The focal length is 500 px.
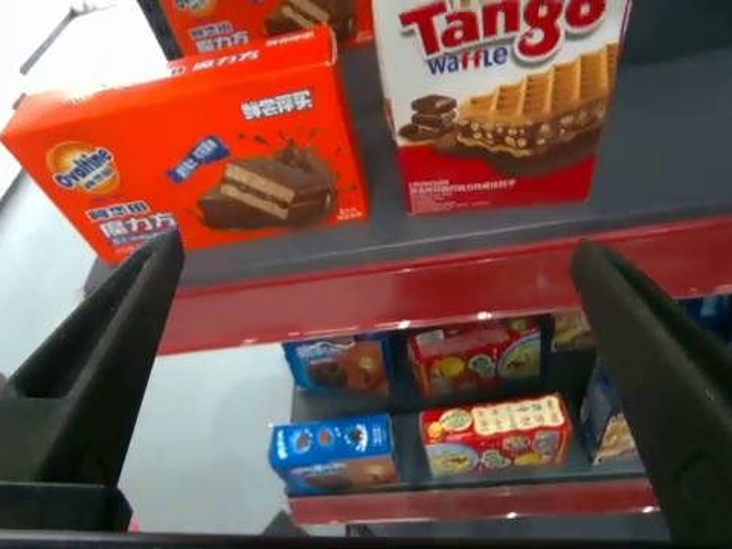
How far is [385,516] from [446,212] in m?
0.453

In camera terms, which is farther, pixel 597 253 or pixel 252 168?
pixel 252 168

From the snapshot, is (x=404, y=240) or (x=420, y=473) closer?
(x=404, y=240)

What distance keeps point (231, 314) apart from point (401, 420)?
1.275 ft

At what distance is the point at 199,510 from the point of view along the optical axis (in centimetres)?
109.1

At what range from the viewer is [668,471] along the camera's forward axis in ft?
0.300

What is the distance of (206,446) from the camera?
1.177 m

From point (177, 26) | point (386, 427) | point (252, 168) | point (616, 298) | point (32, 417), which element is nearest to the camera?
point (32, 417)

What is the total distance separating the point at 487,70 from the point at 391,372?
1.578 feet

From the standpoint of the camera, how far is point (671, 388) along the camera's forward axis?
9.0 centimetres

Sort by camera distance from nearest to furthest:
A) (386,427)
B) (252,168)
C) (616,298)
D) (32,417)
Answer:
1. (32,417)
2. (616,298)
3. (252,168)
4. (386,427)

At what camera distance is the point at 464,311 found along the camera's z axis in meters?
0.281

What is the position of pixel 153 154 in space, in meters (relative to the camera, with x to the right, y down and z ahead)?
(-0.110, -0.062, 0.252)

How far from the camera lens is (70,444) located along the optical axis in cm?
7.3

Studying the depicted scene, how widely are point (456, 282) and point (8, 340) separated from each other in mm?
2043

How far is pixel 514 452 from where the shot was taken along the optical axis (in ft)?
1.782

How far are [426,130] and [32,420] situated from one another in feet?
0.692

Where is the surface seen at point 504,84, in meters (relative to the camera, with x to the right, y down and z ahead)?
(0.061, -0.084, 0.225)

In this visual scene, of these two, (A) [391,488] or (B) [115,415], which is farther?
(A) [391,488]

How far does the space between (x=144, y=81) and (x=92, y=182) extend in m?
0.065

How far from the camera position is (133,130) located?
242 mm

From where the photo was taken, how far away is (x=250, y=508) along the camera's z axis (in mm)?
1090

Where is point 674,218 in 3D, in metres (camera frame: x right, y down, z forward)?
(0.154, -0.028, 0.257)
